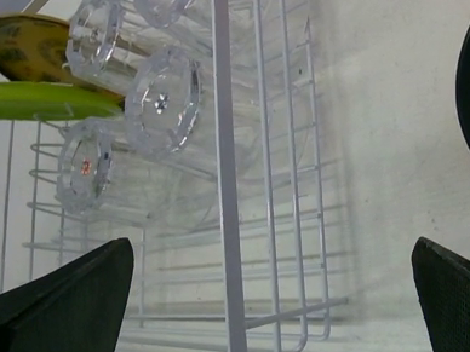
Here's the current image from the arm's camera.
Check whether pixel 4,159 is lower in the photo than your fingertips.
no

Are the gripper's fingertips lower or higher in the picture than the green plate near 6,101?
lower

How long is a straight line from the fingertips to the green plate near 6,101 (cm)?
31.8 cm

